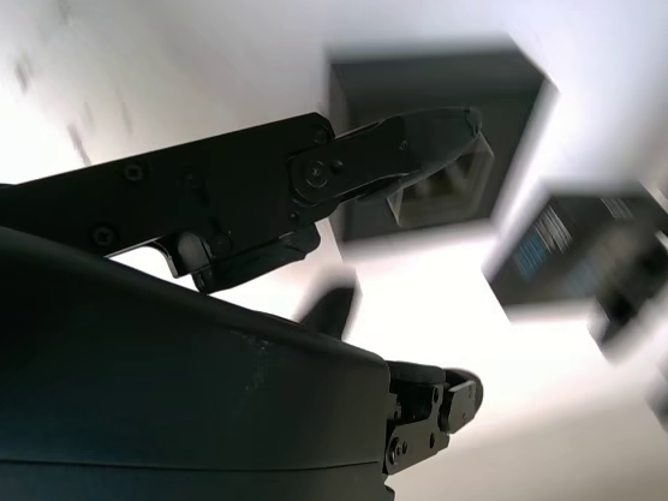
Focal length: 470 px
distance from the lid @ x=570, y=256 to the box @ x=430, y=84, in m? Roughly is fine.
0.15 m
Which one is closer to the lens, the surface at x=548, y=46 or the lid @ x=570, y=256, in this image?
the surface at x=548, y=46
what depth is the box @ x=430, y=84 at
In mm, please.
176 mm
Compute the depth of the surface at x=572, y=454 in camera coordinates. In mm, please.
679 mm
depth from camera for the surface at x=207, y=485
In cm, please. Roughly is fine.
6 cm
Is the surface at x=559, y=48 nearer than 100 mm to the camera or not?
nope
